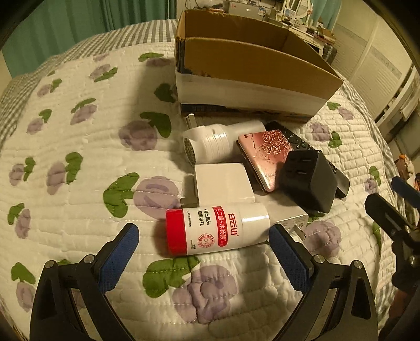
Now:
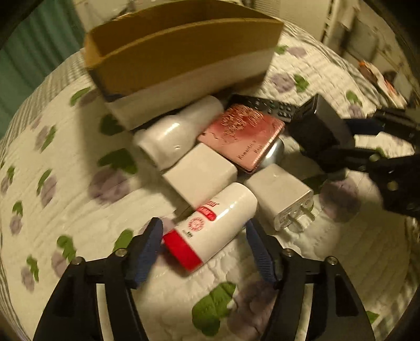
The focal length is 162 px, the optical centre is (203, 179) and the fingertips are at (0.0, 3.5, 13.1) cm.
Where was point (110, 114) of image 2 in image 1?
[168, 84]
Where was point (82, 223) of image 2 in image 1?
[99, 151]
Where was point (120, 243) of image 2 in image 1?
[122, 181]
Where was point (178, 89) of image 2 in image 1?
[236, 92]
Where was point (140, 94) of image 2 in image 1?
[206, 80]
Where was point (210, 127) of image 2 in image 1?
[253, 135]
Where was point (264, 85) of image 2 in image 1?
[303, 127]
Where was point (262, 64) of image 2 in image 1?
[311, 110]
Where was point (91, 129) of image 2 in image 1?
[147, 87]
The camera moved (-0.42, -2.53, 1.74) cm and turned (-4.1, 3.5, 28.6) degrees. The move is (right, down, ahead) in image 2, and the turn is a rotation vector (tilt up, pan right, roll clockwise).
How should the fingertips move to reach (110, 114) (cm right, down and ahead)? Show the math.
Match in image 1: (168, 84)
Lens distortion: too large to triangulate
Depth by eye ≈ 18.4 cm
Right of the camera ≈ -13.0 cm
Down from the camera ≈ -9.0 cm
Offset = (right, down, depth) - fingertips = (-13.0, -9.0, 18.4) - (0.0, 3.5, 13.1) = (-13.0, -12.5, 5.3) cm
Is that point where the fingertips would close? no
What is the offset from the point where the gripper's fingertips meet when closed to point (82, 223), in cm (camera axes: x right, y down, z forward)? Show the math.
Match in image 1: (99, 151)
Lens distortion: too large to triangulate
Depth by eye ≈ 13.1 cm
Right of the camera ≈ -12.8 cm
Down from the camera ≈ 4.6 cm
Offset = (right, down, depth) - fingertips = (-12.8, 4.6, 13.1) - (0.0, 3.5, 13.1) = (-12.8, 1.1, 0.0) cm
Is that point where the fingertips would close? no
